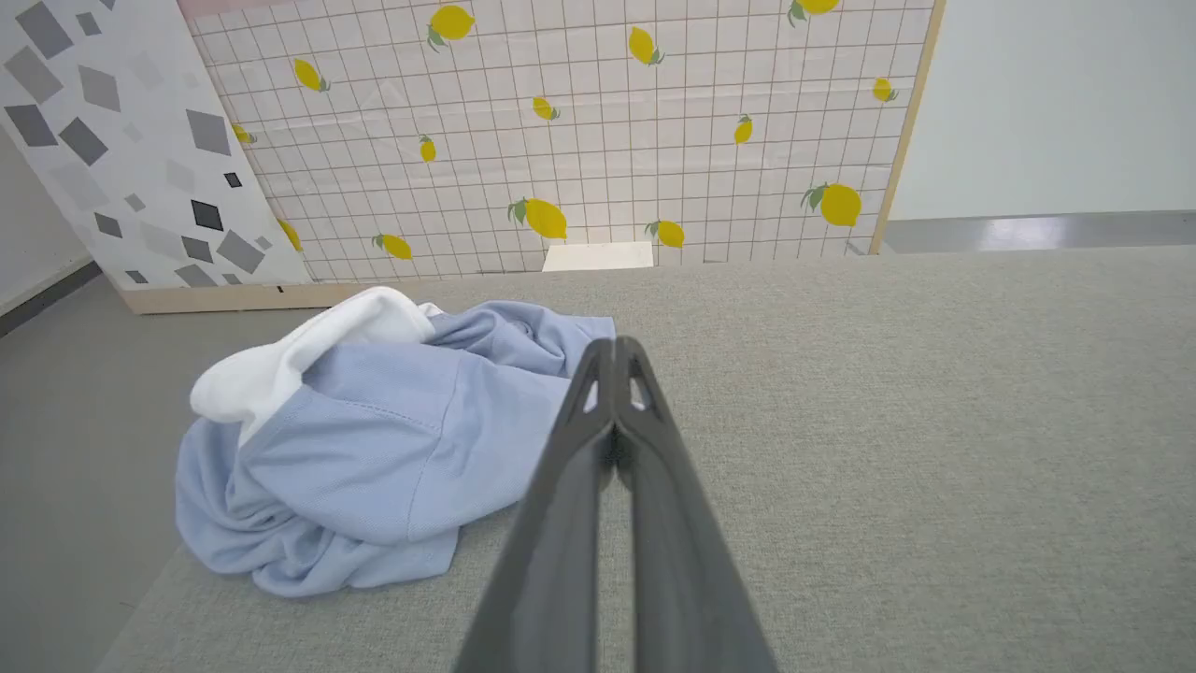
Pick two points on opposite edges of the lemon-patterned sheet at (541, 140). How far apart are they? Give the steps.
Physical size ≈ 125.8 cm
Edge pixels: (240, 140), (897, 140)
Apparent size = 897 − 240 = 657 px
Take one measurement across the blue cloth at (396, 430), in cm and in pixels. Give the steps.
Physical size ≈ 12.0 cm
Edge pixels: (371, 344), (439, 573)
Apparent size = √((439 − 371)² + (573 − 344)²) = 239 px
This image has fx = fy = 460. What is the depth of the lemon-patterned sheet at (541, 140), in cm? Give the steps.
Depth = focal length × physical size / apparent size = 460 × 125.8 / 657 = 88.1 cm
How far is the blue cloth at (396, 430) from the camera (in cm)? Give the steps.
Depth = focal length × physical size / apparent size = 460 × 12.0 / 239 = 23.1 cm
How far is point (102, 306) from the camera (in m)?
1.283
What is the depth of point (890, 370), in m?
0.301
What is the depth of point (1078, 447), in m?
0.240
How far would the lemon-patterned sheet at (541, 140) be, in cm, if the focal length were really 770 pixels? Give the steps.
Depth = focal length × physical size / apparent size = 770 × 125.8 / 657 = 147.4 cm
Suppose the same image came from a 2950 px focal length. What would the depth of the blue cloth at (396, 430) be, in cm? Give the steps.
Depth = focal length × physical size / apparent size = 2950 × 12.0 / 239 = 148.1 cm
